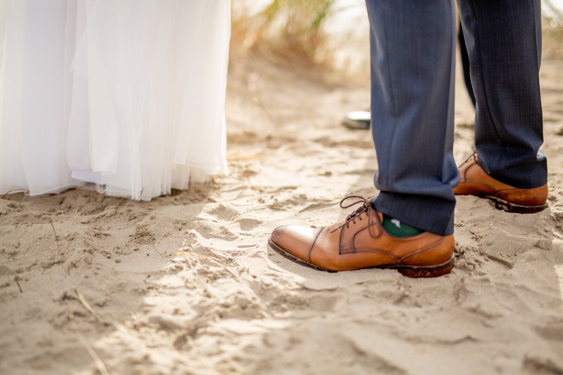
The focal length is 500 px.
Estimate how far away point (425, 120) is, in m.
0.694
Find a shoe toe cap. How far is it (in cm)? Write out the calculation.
Location: (294, 240)
Endpoints: (271, 235), (312, 243)
Apparent size = √((312 − 271)² + (243 − 235)²) = 42 px
True size ≈ 6.9 cm
Depth = focal length × true size ÷ apparent size = 500 × 6.9 ÷ 42 = 82.1 cm
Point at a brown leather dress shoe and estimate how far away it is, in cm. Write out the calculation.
Location: (364, 246)
Endpoints: (270, 237), (452, 254)
Apparent size = √((452 − 270)² + (254 − 237)²) = 183 px
True size ≈ 28.6 cm
Depth = focal length × true size ÷ apparent size = 500 × 28.6 ÷ 183 = 78.1 cm
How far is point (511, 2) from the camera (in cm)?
85.1
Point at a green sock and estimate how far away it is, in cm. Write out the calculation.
Location: (399, 228)
Endpoints: (383, 222), (419, 234)
Apparent size = √((419 − 383)² + (234 − 222)²) = 38 px
True size ≈ 5.9 cm
Depth = focal length × true size ÷ apparent size = 500 × 5.9 ÷ 38 = 77.6 cm
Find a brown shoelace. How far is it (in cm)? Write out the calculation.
Location: (357, 211)
Endpoints: (331, 232), (371, 200)
Apparent size = √((371 − 331)² + (232 − 200)²) = 51 px
True size ≈ 8.3 cm
Depth = focal length × true size ÷ apparent size = 500 × 8.3 ÷ 51 = 81.4 cm
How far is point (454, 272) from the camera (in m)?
0.773
